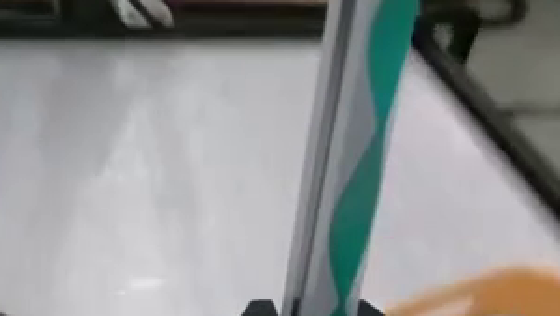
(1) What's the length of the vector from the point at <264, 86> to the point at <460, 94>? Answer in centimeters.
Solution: 20.6 centimeters.
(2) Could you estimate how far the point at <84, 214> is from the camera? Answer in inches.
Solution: 16.6 inches.
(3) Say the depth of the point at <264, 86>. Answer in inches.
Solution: 23.5 inches.
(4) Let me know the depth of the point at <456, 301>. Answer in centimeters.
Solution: 32.8 centimeters.
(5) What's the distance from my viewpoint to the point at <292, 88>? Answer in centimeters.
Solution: 60.1 centimeters.
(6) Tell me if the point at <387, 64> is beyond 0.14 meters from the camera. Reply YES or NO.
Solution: NO.
